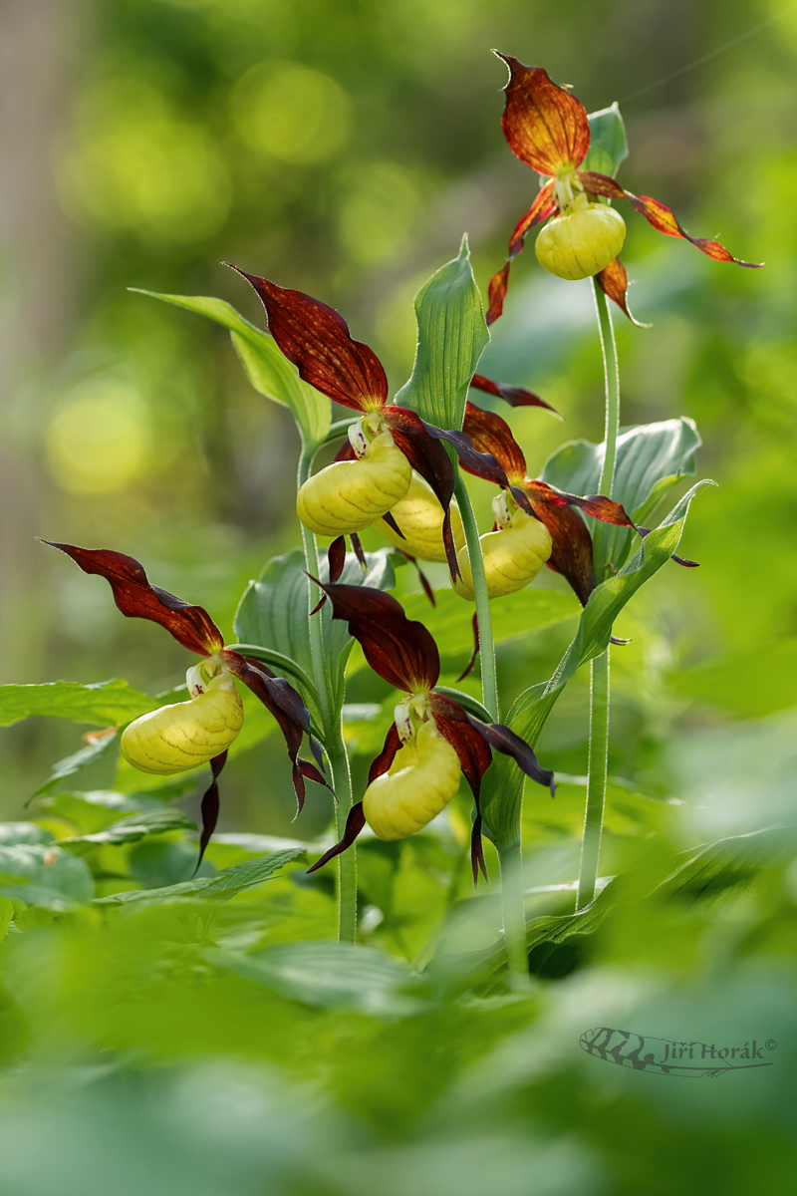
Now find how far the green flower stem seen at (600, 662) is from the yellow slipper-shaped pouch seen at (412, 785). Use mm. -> Close to 83 millimeters.
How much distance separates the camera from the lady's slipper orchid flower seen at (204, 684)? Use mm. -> 319 millimeters from the camera.
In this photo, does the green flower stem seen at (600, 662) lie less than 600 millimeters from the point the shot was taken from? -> yes
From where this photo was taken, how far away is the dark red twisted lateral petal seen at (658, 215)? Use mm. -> Estimated at 343 millimeters.
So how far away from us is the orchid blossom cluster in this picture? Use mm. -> Roughly 332 millimeters from the viewpoint.
